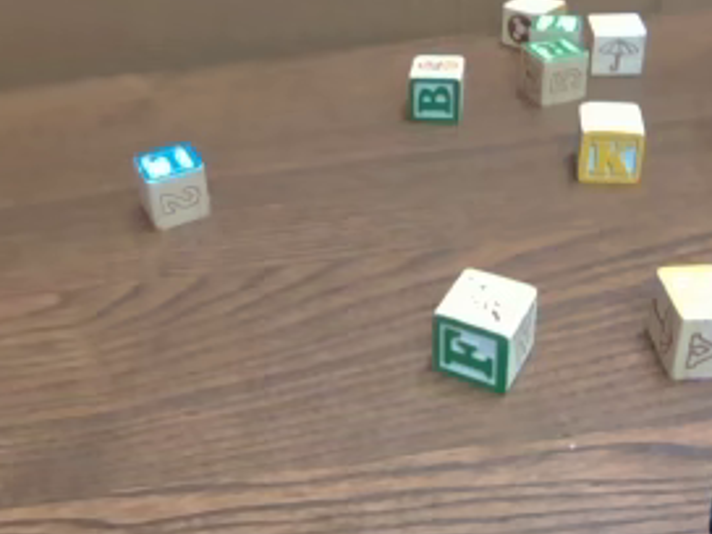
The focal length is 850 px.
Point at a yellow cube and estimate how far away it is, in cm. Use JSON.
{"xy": [611, 121], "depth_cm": 42.7}
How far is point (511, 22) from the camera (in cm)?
57.6
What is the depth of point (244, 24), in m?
0.627
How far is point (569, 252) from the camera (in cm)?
39.0
